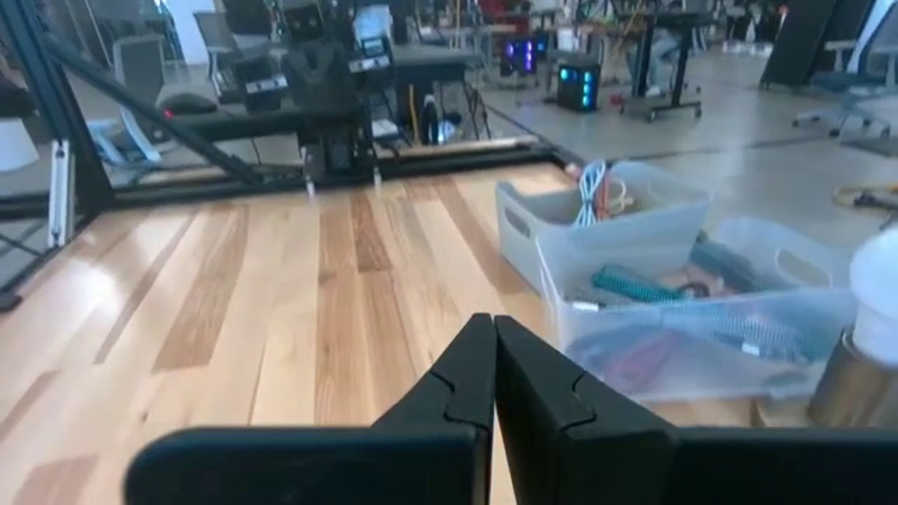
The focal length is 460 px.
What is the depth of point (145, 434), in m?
0.32
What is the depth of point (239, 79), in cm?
52.8
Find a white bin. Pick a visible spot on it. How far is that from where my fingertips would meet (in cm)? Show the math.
Where the fingertips would meet: at (496, 332), depth ≈ 10.9 cm
White bin: at (668, 194), depth ≈ 51.0 cm
Ahead = object depth - fingertip depth = 51.0 - 10.9 = 40.1 cm
Right of the fingertips ≈ 23.2 cm
Down from the fingertips ≈ -8.6 cm
Straight-line distance = √(ahead² + right² + down²) = √(40.1² + 23.2² + (-8.6)²) = 47.1 cm
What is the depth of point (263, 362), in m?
0.38
